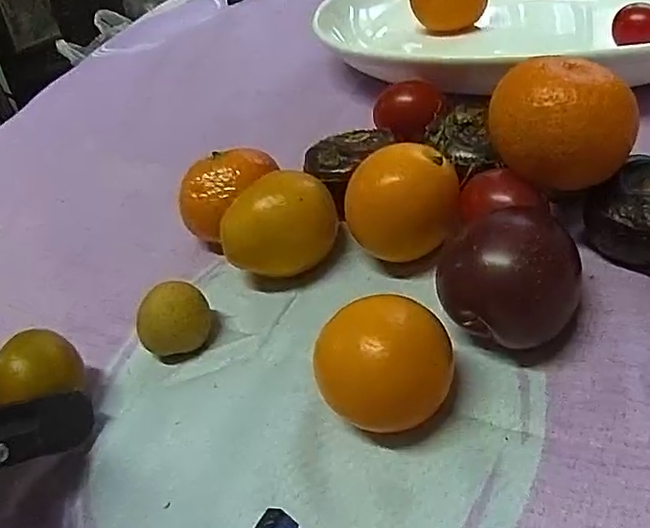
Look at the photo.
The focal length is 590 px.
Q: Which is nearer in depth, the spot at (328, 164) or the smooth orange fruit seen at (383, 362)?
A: The smooth orange fruit seen at (383, 362)
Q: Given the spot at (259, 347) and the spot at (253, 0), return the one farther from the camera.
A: The spot at (253, 0)
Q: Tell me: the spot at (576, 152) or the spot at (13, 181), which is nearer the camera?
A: The spot at (576, 152)
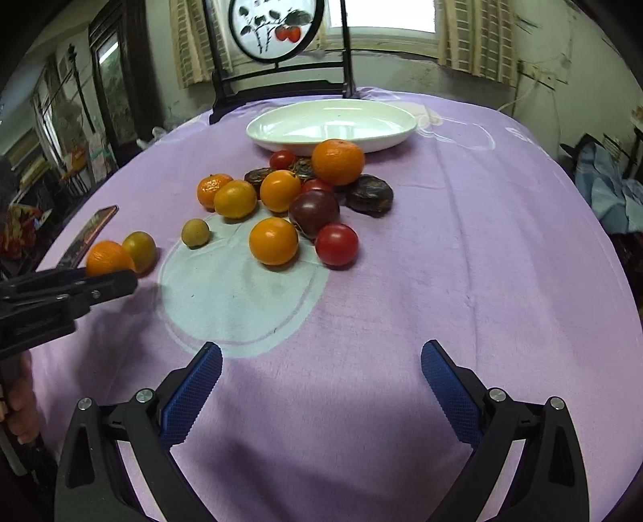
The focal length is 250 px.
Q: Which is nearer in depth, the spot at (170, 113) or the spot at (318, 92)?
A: The spot at (318, 92)
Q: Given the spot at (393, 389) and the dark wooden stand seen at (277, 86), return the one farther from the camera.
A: The dark wooden stand seen at (277, 86)
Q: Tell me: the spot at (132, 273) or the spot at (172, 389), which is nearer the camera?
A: The spot at (172, 389)
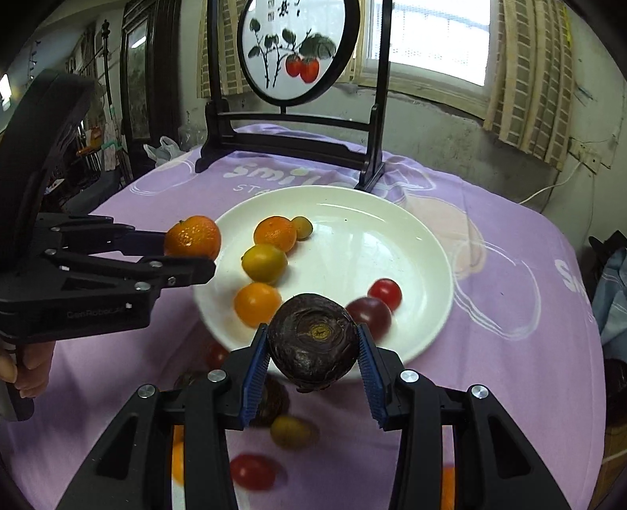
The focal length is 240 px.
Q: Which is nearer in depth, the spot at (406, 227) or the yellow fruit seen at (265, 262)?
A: The yellow fruit seen at (265, 262)
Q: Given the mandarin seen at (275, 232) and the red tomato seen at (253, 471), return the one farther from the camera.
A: The mandarin
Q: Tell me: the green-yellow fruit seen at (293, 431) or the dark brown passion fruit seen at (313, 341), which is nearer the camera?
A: The dark brown passion fruit
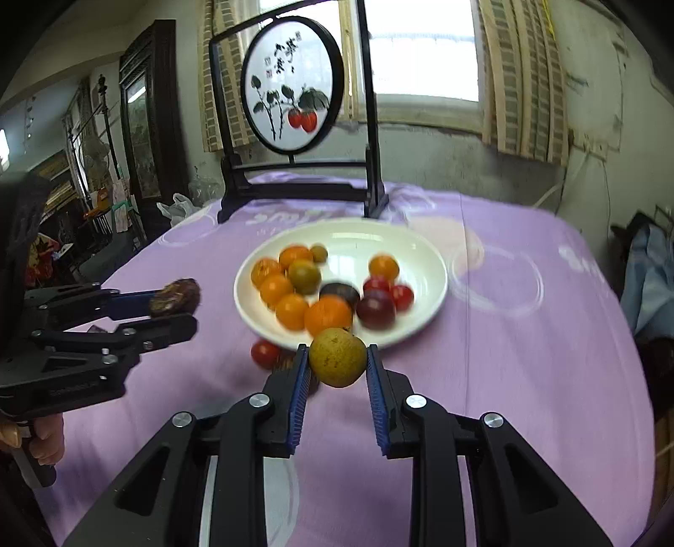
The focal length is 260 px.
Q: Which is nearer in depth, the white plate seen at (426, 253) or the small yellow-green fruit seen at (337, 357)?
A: The small yellow-green fruit
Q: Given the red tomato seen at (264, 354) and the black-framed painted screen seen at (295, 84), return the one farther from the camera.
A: The black-framed painted screen
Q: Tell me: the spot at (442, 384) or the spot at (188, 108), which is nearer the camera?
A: The spot at (442, 384)
